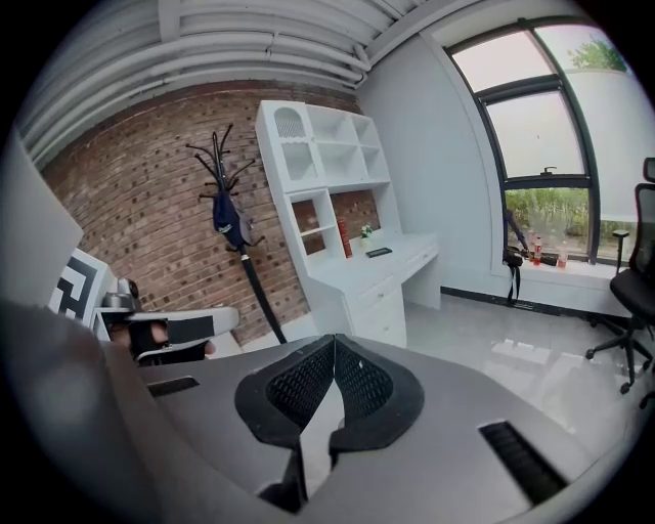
Which has the lower depth value, the surface at (379,166) or the surface at (270,204)? the surface at (270,204)
Estimate, in the real 3D scene, the distance from the surface at (461,315) to the surface at (417,300). [metres] 0.46 meters
Need to know if the surface at (417,300) is further from the camera than the surface at (461,315). Yes or no? yes
Q: distance between the surface at (359,229) and the surface at (369,157) in metres? 0.72 meters
Quick one: how much further out is the surface at (359,229) than the surface at (368,238) in metres? 0.24 meters
Range to the surface at (369,157) in metres? 1.30 meters
